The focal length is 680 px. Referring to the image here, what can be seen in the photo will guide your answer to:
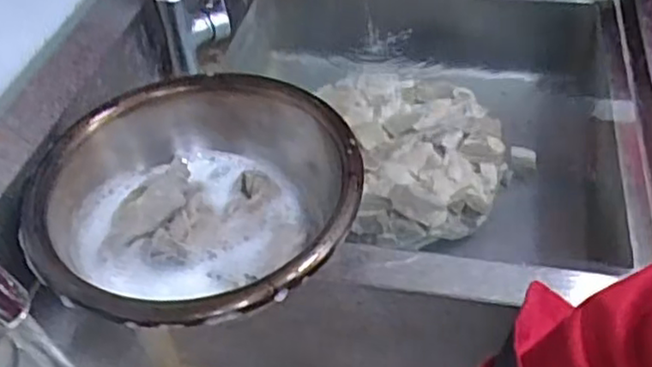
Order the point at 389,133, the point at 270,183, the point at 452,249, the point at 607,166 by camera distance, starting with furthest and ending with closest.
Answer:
the point at 607,166 → the point at 389,133 → the point at 452,249 → the point at 270,183

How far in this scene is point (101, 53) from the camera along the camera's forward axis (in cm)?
77.6

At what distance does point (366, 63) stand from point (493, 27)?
285 millimetres

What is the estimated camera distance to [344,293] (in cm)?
69.0

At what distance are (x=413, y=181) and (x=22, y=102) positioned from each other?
460mm

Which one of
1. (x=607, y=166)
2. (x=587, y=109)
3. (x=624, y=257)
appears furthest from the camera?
(x=624, y=257)

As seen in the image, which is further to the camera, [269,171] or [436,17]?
[436,17]

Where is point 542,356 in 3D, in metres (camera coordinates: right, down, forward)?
(0.107, 0.086, 0.337)

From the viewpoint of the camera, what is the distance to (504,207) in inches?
35.66

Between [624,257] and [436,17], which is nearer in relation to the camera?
[436,17]

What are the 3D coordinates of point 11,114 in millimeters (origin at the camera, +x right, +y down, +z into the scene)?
(-304, -67, 648)

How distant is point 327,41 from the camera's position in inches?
41.88

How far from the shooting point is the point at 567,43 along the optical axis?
1013mm

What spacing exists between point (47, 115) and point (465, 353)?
1.653 ft

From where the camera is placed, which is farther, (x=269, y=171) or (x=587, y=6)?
(x=587, y=6)

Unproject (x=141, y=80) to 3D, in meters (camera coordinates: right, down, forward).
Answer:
(-0.241, -0.135, 0.876)

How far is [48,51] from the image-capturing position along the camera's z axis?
0.704 m

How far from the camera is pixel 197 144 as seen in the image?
0.761 metres

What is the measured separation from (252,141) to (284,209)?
0.319 feet

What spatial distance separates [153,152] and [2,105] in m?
0.165

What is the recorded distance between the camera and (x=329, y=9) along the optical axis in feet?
3.536

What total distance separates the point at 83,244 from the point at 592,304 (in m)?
0.493

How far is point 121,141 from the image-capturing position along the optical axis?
718mm
